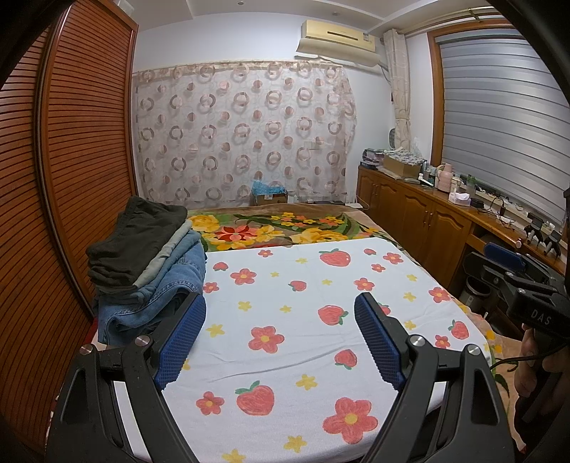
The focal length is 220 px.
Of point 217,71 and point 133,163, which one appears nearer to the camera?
point 133,163

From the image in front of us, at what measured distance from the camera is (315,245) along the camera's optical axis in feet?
1.743

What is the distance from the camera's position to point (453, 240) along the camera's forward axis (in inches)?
41.42

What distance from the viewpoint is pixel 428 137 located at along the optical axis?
145.2cm

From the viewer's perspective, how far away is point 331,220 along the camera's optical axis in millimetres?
1304

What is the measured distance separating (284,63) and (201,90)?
0.771 metres

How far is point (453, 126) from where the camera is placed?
3.948 ft

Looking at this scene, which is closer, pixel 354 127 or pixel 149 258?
pixel 149 258

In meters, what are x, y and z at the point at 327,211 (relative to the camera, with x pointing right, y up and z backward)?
(0.319, 0.187, -1.451)

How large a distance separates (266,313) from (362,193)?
2.011m

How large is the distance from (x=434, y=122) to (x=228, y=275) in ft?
6.566

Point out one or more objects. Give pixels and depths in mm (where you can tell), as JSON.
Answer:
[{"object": "brown slatted wardrobe", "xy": [61, 178]}, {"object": "flowered blanket", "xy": [285, 228], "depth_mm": 1180}, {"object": "strawberry sheet", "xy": [306, 321], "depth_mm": 317}]

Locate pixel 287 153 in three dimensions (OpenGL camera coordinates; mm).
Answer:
(75, 792, -1922)

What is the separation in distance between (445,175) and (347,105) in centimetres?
110.7

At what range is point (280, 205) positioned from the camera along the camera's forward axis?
59.56 inches

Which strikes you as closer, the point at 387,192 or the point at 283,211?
the point at 283,211

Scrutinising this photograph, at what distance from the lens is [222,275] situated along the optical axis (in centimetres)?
41.4

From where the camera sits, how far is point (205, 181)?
190.5cm
